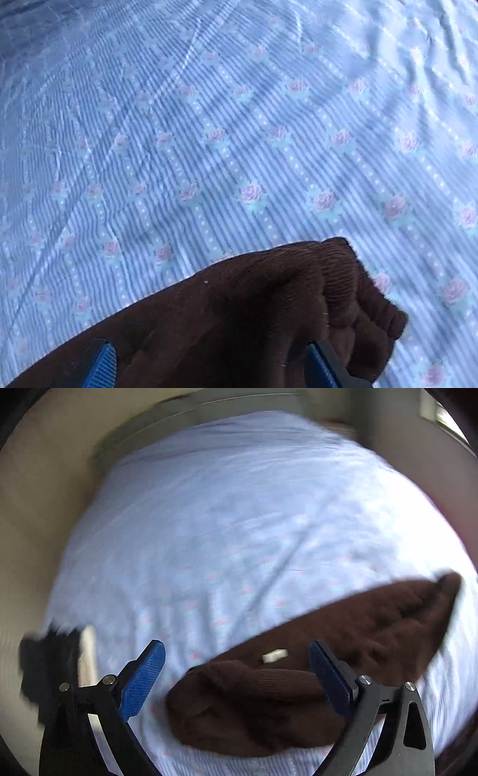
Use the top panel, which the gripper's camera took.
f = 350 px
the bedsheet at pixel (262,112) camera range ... 0.369 metres.
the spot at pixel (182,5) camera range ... 0.549 metres.
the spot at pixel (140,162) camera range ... 0.388 metres.
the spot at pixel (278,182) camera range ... 0.324 metres.
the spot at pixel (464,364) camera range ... 0.203 metres.
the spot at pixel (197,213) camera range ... 0.334 metres.
